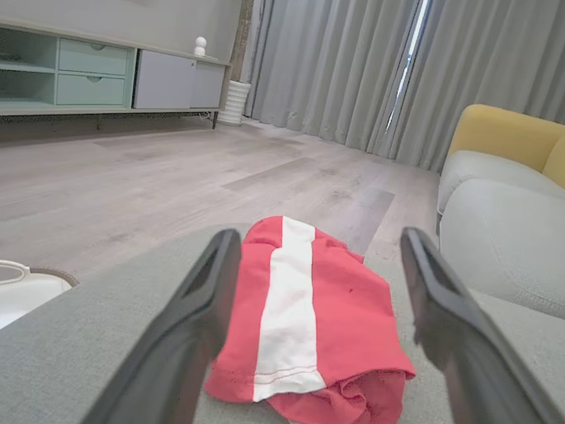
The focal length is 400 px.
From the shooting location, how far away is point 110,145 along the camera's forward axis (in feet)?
6.812

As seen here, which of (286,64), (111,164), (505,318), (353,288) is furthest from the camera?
(286,64)

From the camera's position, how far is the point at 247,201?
1741 millimetres

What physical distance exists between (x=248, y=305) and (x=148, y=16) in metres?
2.790

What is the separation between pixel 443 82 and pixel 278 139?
155.2 cm

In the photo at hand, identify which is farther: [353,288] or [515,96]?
[515,96]

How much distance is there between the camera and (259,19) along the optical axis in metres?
3.860

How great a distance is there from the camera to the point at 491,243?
830 millimetres

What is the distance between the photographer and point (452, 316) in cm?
8.3

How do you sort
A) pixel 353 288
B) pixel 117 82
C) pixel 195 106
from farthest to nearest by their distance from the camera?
pixel 195 106, pixel 117 82, pixel 353 288

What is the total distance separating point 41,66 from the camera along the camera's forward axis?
178.8 cm

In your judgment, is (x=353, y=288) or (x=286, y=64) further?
(x=286, y=64)

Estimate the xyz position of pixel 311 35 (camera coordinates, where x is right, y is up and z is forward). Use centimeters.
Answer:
(27.3, 165.5, 373.3)

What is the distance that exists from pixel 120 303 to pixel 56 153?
1.731 meters

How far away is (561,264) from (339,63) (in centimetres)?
335.8

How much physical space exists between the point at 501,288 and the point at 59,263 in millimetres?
1001

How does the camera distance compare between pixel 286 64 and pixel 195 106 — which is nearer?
pixel 195 106

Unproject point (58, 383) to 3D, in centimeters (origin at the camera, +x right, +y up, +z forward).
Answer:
(-13.3, -10.3, 24.9)

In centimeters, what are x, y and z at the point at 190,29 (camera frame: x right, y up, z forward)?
(-66.7, 134.5, 300.2)

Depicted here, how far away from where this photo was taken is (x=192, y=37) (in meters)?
3.048

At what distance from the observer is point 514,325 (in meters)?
0.403

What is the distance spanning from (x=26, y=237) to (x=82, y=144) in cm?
100.6

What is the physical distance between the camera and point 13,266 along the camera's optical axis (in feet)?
2.197
